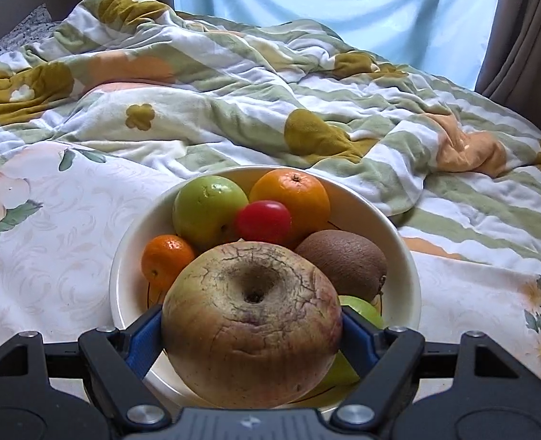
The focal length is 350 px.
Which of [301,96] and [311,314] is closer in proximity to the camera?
[311,314]

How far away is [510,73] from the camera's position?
929 millimetres

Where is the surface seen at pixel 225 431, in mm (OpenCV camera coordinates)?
(-7, 35, 52)

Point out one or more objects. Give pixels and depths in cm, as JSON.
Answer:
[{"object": "small red fruit", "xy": [262, 222], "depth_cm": 21.2}, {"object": "big brownish cracked apple", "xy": [252, 325], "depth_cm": 10.3}, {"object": "kiwi", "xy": [343, 260], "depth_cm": 21.1}, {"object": "cream bowl", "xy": [122, 267], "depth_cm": 20.7}, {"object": "green apple", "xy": [208, 212], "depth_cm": 22.4}]

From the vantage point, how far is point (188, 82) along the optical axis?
0.790 m

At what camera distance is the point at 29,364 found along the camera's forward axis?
0.064m

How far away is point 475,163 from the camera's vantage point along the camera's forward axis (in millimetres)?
668

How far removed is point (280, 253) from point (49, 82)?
3.047 ft

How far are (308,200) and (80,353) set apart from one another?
18.3cm

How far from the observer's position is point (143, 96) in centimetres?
67.8

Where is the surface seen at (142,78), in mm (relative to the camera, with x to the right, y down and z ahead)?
(-301, -339, 767)

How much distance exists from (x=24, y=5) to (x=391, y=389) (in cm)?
154.6

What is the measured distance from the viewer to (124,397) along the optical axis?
0.195ft

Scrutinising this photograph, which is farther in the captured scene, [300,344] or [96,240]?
[96,240]

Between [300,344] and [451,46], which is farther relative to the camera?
[451,46]

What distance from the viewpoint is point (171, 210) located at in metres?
0.249

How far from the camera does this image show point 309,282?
11.9cm

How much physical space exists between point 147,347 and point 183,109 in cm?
63.0
